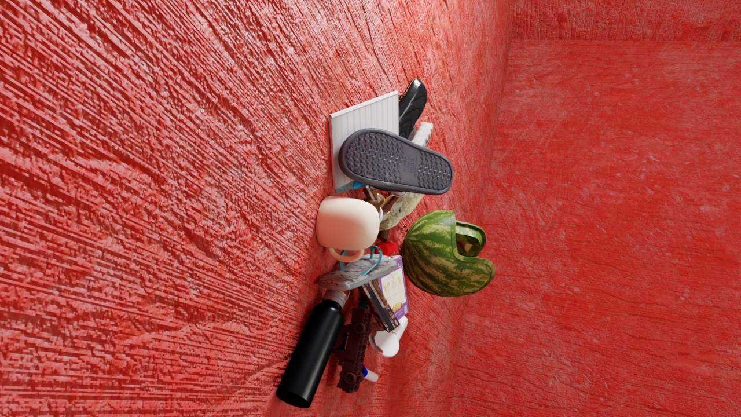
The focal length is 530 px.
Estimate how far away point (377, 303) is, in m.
1.13
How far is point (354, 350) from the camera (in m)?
1.08
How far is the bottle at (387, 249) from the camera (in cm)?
133.5
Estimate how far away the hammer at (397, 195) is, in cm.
134.7
